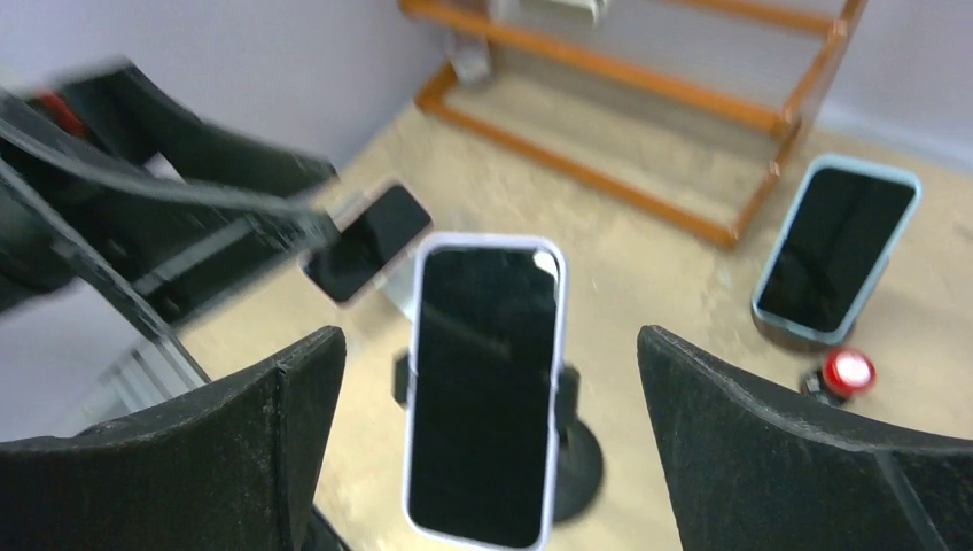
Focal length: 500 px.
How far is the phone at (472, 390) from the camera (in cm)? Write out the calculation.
Real span ≈ 7.3 cm
Edges: (409, 387), (554, 395)
Apparent span = √((554 - 409)² + (395 - 387)²) = 145 px
Depth = focal length · real span / apparent span = 500 · 7.3 / 145 = 25.2 cm
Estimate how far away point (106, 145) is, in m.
0.228
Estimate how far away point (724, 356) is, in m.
0.502
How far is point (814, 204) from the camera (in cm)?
39.8
